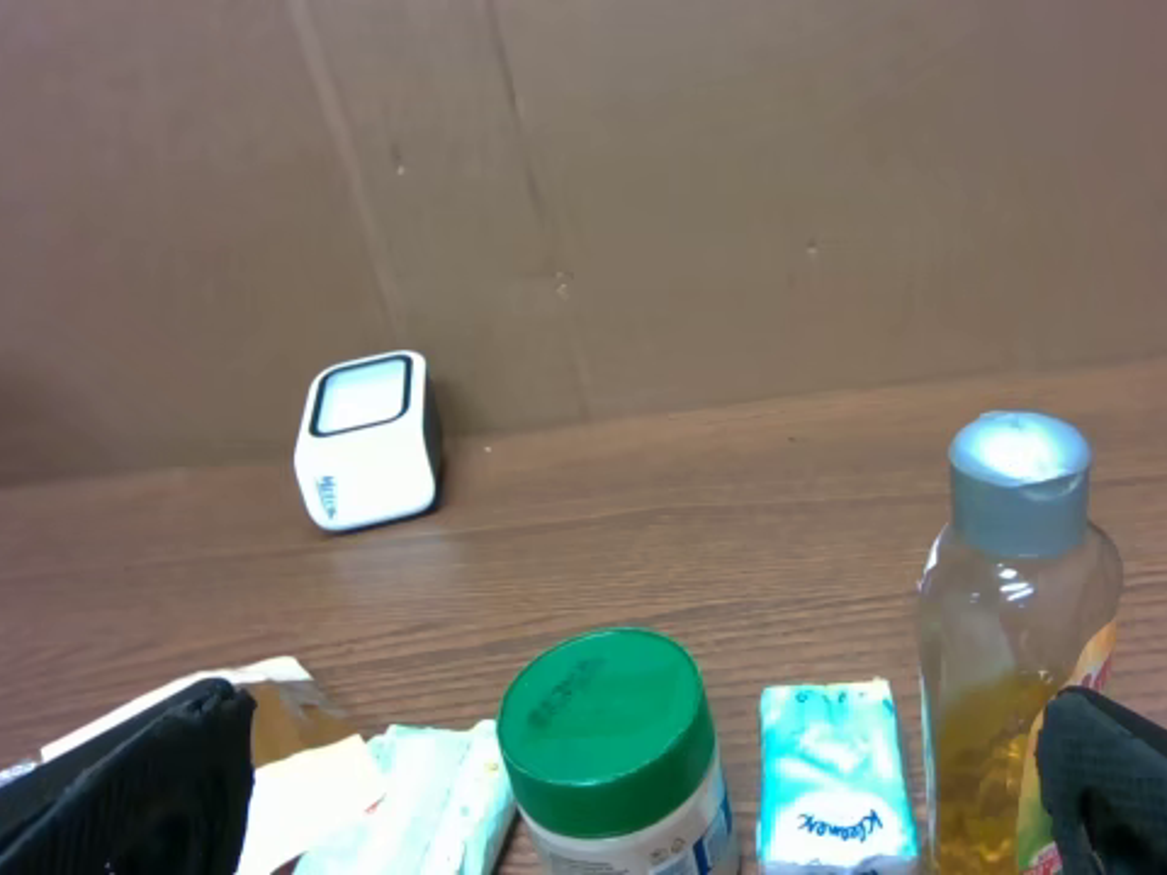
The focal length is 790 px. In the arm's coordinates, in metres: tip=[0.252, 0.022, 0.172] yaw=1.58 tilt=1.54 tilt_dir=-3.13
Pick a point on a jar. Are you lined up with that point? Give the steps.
Jar: at (606, 737)
Spot straight below the gripper: below the image
Offset right in the image: about -0.035 m
Offset up in the image: about 0.096 m
Image right, in the arm's axes = (cos(yaw), sin(yaw)) = (cos(1.58), sin(1.58)) = (-0.009, 1.000)
Image up, in the arm's axes = (-sin(yaw), cos(yaw)) = (-1.000, -0.009)
Move = offset right * image right + offset up * image up = -0.035 * (-0.009, 1.000) + 0.096 * (-1.000, -0.009) = (-0.096, -0.036) m
Target = tip + move = (0.252, 0.022) + (-0.096, -0.036) = (0.156, -0.014) m
Length of the move = sqrt((-0.096)^2 + (-0.036)^2) = 0.103 m
Lined up (within 0.02 m)? 0.103 >= 0.02, so no
